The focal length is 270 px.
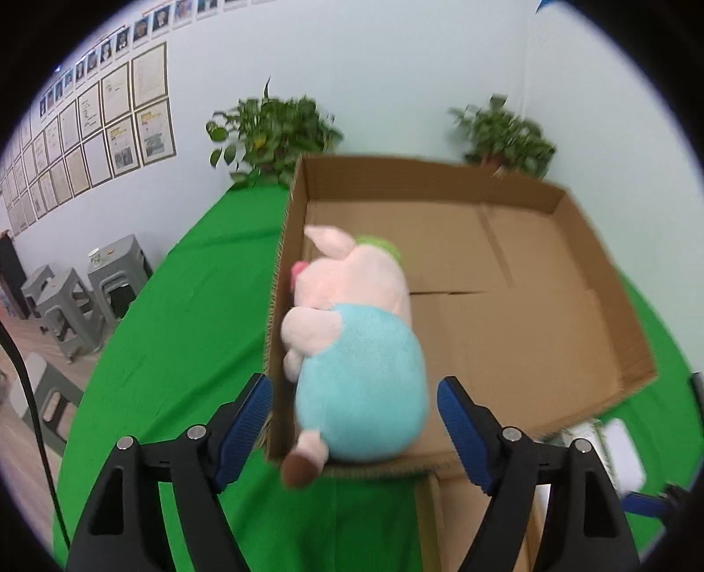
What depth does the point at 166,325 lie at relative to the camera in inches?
13.48

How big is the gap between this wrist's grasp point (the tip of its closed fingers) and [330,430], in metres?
0.05

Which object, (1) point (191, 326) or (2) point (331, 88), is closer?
(1) point (191, 326)

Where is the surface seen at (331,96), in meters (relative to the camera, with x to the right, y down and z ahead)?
(-0.105, -0.943, 0.974)

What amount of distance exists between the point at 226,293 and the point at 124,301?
140.0 centimetres

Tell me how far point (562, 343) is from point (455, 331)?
16.9 centimetres

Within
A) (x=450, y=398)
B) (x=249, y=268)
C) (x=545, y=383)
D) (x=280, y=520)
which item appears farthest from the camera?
(x=249, y=268)

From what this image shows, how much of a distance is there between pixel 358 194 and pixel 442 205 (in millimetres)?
143

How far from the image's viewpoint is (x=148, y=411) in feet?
0.78

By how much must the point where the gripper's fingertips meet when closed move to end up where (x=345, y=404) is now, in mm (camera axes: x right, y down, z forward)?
(-5, 25, 21)

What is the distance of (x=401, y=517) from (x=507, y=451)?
18.1 cm

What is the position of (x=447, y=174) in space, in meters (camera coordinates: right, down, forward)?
(0.151, -0.207, 0.387)

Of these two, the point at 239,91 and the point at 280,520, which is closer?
the point at 280,520

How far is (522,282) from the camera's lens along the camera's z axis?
0.34 metres

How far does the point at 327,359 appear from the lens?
0.17m

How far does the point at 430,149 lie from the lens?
1.15 meters

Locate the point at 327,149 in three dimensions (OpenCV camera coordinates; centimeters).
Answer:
(-12.1, -67.8, 106.3)

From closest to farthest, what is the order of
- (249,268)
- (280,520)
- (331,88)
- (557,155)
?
(280,520), (249,268), (557,155), (331,88)

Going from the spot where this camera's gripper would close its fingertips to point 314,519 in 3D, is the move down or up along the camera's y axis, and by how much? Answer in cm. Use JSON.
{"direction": "down", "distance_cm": 15.4}

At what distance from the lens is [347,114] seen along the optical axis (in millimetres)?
1038

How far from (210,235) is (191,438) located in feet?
1.96

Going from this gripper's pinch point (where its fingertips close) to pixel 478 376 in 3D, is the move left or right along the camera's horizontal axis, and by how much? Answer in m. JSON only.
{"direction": "right", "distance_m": 0.131}

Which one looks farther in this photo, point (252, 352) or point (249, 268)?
point (249, 268)

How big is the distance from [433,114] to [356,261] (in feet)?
4.04

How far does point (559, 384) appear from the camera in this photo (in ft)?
0.82

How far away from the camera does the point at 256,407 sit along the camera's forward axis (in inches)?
3.59

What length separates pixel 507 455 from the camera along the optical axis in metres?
0.06
